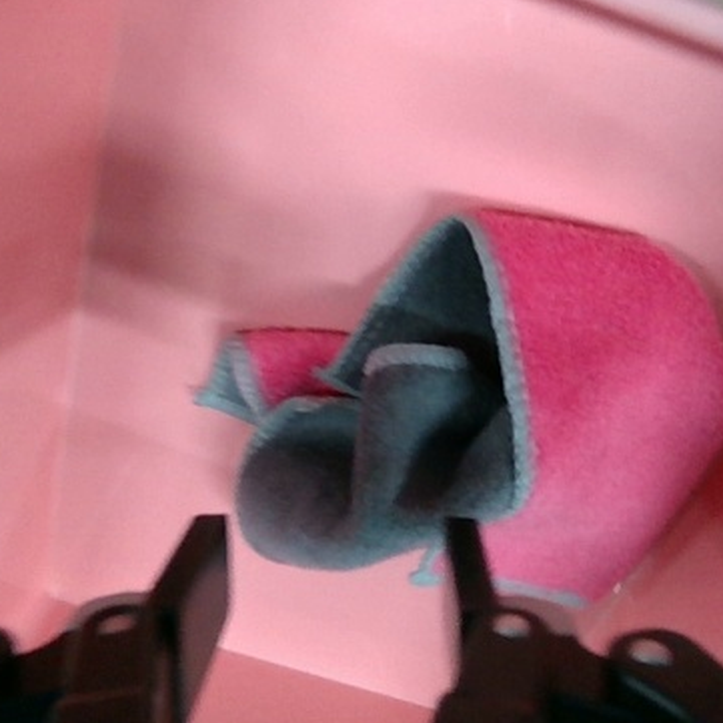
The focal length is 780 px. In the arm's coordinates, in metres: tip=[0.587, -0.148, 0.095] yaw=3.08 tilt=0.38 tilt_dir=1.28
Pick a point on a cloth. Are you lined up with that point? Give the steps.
Cloth: pixel (607, 377)
Where the gripper would land: (370, 387)
Gap right in the picture ~ 0.066 m
Gap up in the picture ~ 0.005 m
Picture right, in the arm's axes = (cos(yaw), sin(yaw)) = (cos(3.08), sin(3.08)) = (-0.998, 0.062)
Picture up, in the arm's axes = (-sin(yaw), cos(yaw)) = (-0.062, -0.998)
Move = gap right * picture right + gap up * picture up = 0.066 * (-0.998, 0.062) + 0.005 * (-0.062, -0.998) = (-0.066, -0.001) m
Goal = tip + move = (0.587, -0.148) + (-0.066, -0.001) = (0.521, -0.149) m
Distance to move = sqrt((-0.066)**2 + (-0.001)**2) = 0.066 m
Lined up (within 0.02 m)? 0.066 >= 0.02, so no
